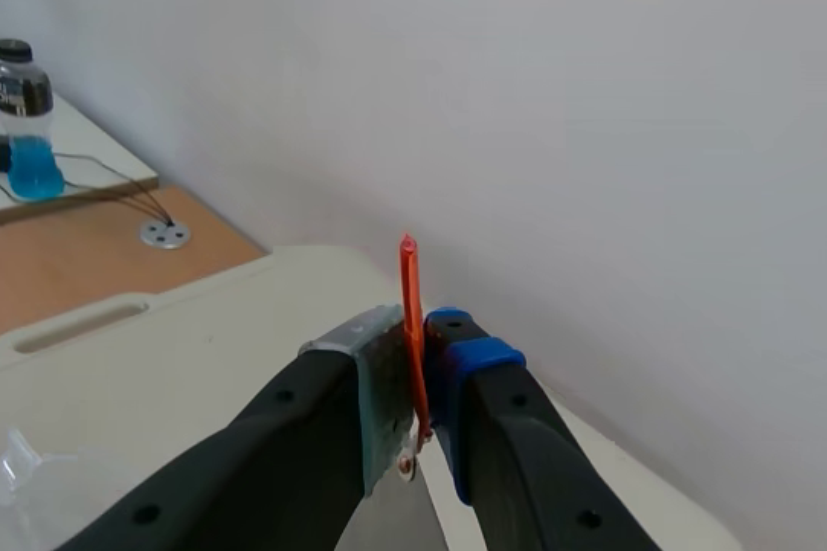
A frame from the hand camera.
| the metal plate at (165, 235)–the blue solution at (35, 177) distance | 201 mm |
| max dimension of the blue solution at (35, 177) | 93 mm |
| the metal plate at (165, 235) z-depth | 928 mm |
